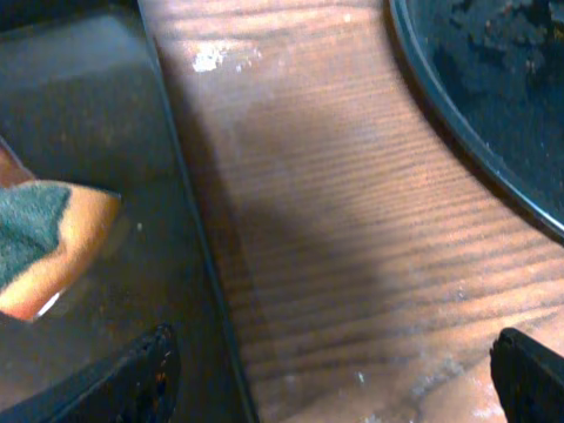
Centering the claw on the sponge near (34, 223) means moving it 111 millimetres left and 7 millimetres up.
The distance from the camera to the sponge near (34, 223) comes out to 140 millimetres.
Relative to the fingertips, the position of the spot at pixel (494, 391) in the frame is lower.
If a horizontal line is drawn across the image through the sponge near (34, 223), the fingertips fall below it.
